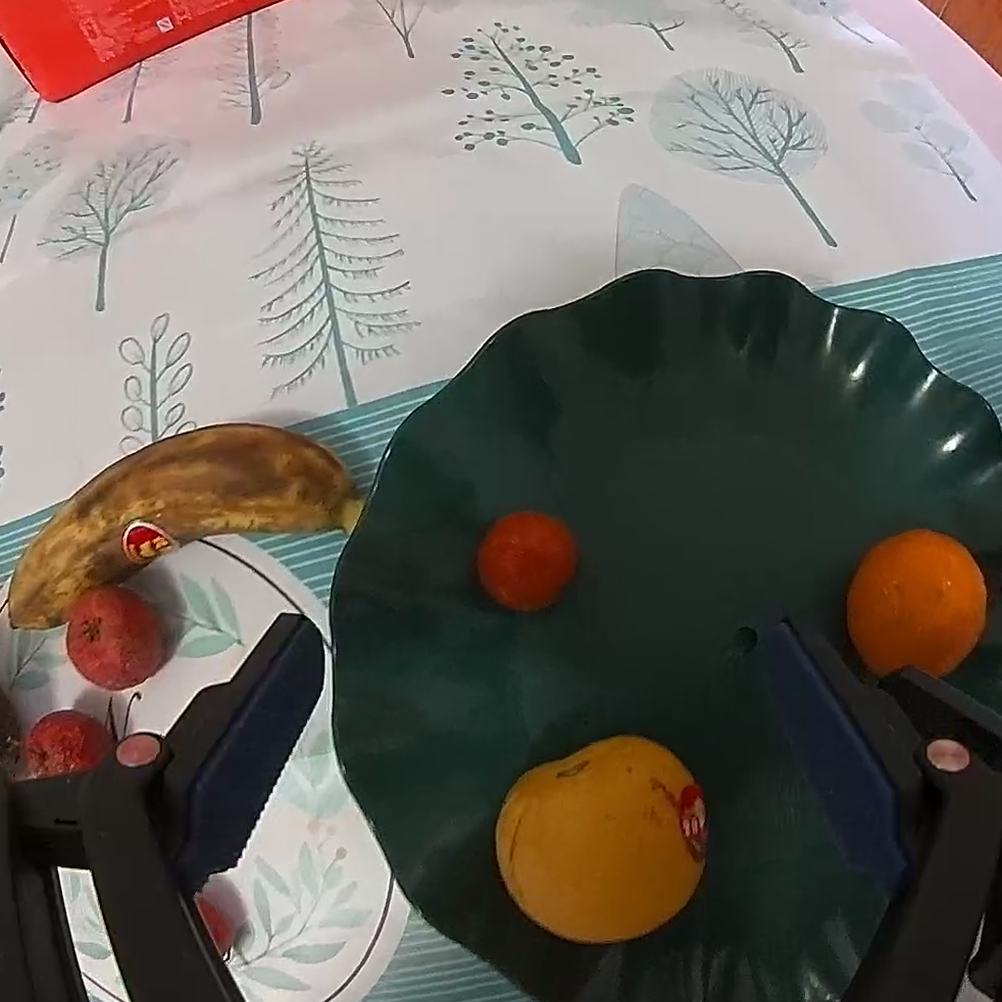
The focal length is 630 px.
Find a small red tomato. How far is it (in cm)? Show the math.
Location: (528, 558)
Edge pixels: (474, 561), (577, 561)
Size in the image = 577 - 474 = 103 px
Actual size ~ 2.8 cm
Distance from the camera = focal length * actual size / size in the image = 630 * 2.8 / 103 = 17.1 cm
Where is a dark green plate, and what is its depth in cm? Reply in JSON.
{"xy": [745, 378], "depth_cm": 20.3}
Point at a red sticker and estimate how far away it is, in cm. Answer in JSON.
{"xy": [693, 820], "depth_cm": 12.7}
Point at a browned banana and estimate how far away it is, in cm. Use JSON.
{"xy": [184, 505], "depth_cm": 17.0}
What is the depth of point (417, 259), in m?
0.24
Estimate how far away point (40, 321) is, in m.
0.23
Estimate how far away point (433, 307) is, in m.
0.23
